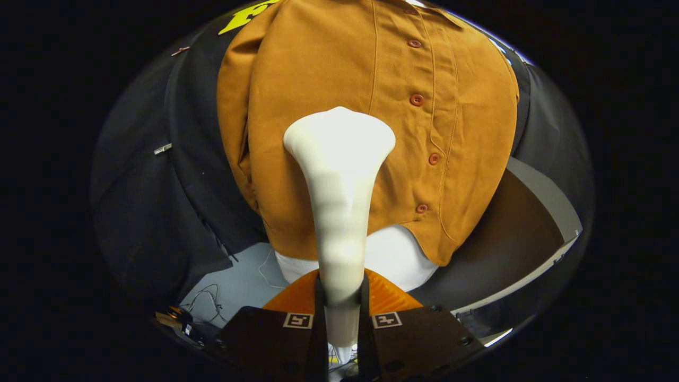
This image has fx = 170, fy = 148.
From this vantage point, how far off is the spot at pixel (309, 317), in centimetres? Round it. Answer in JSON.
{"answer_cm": 7}
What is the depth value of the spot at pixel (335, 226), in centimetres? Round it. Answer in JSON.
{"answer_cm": 11}
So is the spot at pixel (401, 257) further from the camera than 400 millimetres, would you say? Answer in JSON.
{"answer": false}
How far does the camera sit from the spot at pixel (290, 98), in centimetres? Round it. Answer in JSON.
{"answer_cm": 14}
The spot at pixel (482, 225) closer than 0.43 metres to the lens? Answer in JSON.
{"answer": true}
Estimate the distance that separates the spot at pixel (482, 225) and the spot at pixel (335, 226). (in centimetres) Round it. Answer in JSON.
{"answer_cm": 25}
